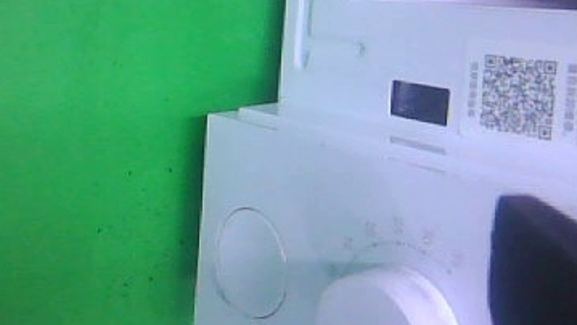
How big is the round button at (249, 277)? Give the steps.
Actual span ~ 3.6 cm
Edge pixels: (249, 208), (249, 317)
Apparent span = 317 - 208 = 109 px
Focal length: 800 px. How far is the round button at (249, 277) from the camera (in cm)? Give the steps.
Depth = focal length * actual span / apparent span = 800 * 3.6 / 109 = 26.4 cm
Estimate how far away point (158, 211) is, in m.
0.300
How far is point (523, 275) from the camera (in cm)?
11.0
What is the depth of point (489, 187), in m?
0.202
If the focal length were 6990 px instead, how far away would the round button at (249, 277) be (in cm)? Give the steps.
Depth = focal length * actual span / apparent span = 6990 * 3.6 / 109 = 230.9 cm
